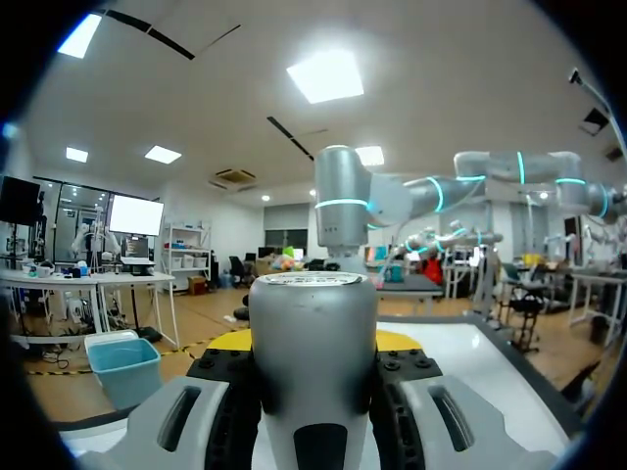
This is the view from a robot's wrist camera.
Along the camera's viewing axis, the spot at 393,310 is 3.24 meters out.
From the look of it, the spot at 419,141 is 2.53 meters from the camera.
The spot at 219,250 has a depth from the camera of 4.98 meters.
In this image, the spot at 220,146 is behind the spot at 424,238 by roughly 1.17 meters.
The spot at 410,280 sits 1.97 meters from the camera.
The range from the camera to the spot at 337,123 is 2.34 meters.
As the crow flies, the spot at 424,238 to the spot at 219,250 is 4.85 meters.
